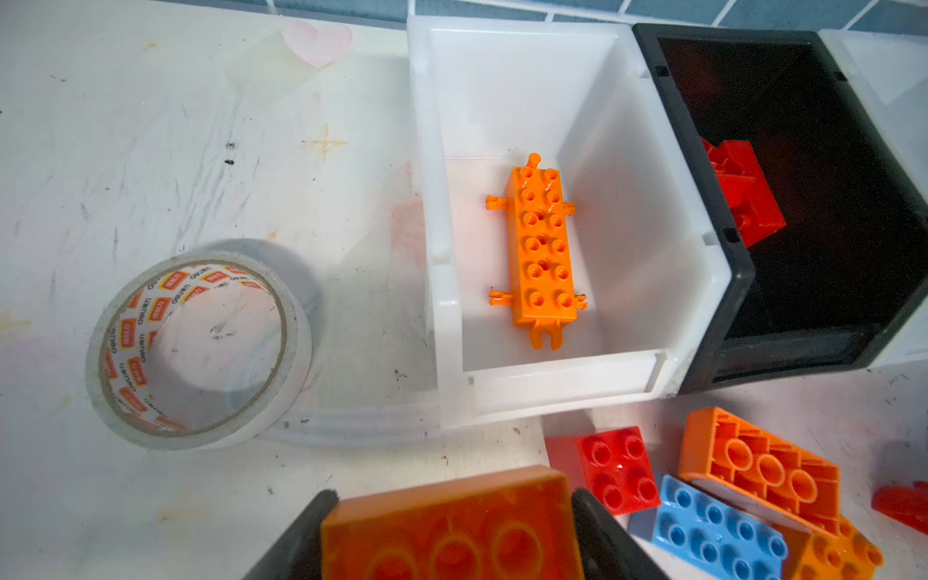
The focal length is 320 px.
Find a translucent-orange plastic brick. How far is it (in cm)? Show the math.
Position in the image: (739, 462)
Edges: (745, 510), (780, 438)
Size in the image = sqrt((780 - 745)^2 + (510 - 438)^2) = 80 px
True size ≈ 3.7 cm
Distance = focal length * true size / size in the image = 320 * 3.7 / 80 = 14.8 cm
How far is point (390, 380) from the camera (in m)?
0.182
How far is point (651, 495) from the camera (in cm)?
14.0
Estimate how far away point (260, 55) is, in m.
0.246
